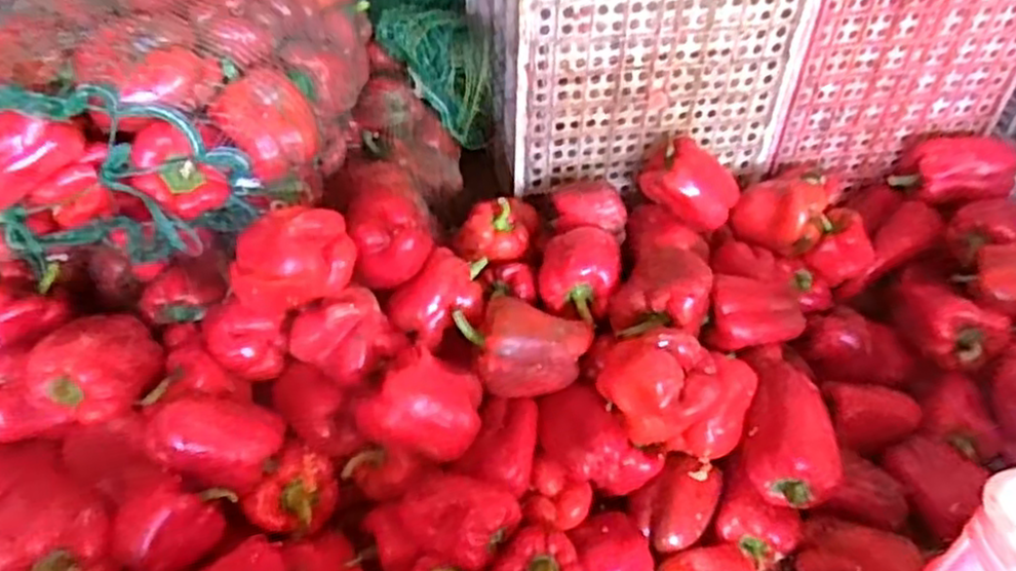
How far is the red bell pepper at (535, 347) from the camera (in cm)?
75.2
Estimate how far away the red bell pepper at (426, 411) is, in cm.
70.4
